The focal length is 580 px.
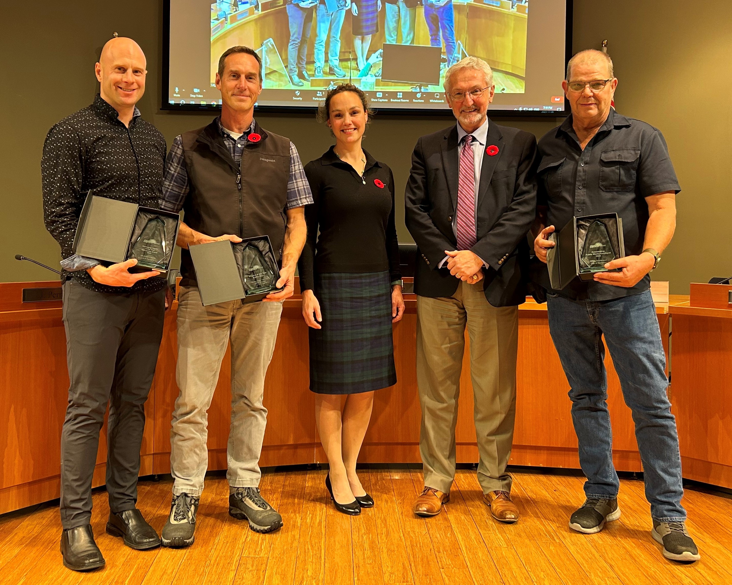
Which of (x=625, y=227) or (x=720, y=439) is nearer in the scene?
(x=625, y=227)

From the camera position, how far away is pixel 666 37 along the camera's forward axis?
14.3 ft

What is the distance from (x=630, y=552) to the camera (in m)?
2.00

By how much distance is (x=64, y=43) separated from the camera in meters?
4.26

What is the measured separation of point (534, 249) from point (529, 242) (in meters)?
0.12

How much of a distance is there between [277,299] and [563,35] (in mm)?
3464

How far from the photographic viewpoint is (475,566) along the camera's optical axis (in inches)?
75.1

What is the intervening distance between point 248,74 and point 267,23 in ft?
8.28

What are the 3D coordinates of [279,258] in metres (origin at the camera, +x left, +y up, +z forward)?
(0.33, 0.13, 2.19)

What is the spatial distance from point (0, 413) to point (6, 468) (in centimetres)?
22

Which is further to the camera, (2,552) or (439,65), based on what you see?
(439,65)

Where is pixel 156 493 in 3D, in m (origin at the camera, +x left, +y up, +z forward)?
(0.92, -0.88, 2.54)

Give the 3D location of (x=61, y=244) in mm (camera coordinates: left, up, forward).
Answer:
(965, 152, 1835)

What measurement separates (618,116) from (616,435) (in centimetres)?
148

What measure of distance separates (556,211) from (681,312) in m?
0.91

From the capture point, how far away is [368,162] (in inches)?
93.7

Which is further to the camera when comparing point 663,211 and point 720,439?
point 720,439

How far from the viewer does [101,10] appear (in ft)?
14.1

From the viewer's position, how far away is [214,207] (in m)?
2.04

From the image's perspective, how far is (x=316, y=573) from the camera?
1.86 metres

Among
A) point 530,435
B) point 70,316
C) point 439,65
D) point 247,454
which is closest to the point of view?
point 70,316

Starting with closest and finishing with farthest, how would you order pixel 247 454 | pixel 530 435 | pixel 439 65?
pixel 247 454
pixel 530 435
pixel 439 65

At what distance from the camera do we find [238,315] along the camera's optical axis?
2.15m
